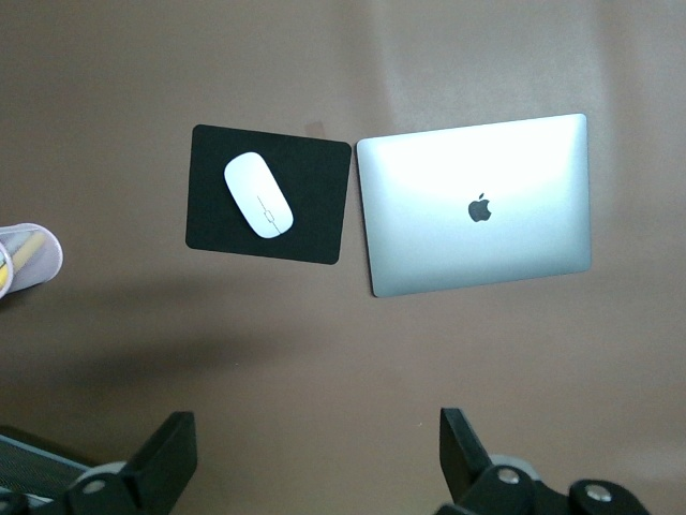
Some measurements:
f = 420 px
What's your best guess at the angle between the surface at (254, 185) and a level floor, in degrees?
9
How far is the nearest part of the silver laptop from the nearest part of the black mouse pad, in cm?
0.9
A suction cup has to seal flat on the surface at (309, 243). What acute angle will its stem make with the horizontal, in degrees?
90
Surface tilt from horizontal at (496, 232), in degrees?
0
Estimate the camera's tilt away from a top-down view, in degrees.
8
